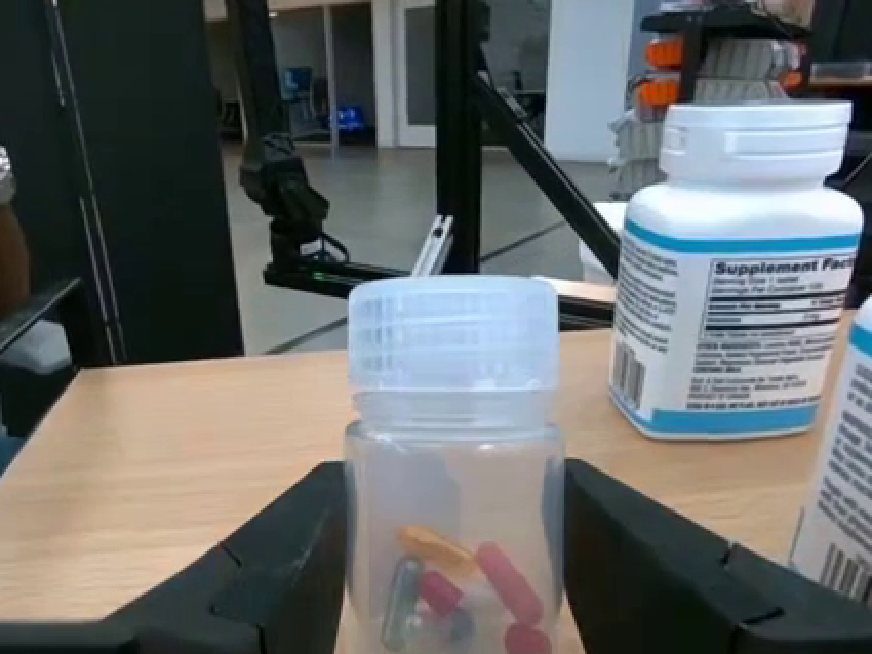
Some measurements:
(1) If you faced the camera, which of your ears, left or right, would be nearer to the white bottle seen at (741, 234)?
Solution: left
(2) Where would you grab the white bottle seen at (741, 234), its left or right side, to pull it out toward the nearest side edge of the image?
Solution: right
